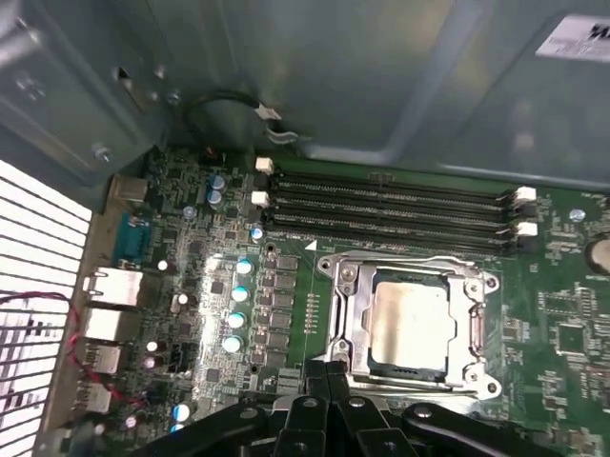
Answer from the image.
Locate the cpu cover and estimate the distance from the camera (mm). (346,320), 202 millimeters
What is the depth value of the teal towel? I don't see any teal towel in this image.
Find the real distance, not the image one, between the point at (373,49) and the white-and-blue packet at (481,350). This photo doesn't show any white-and-blue packet.
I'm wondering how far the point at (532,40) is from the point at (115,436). The vector from the point at (115,436) to the point at (532,40) has a length of 251 millimeters.
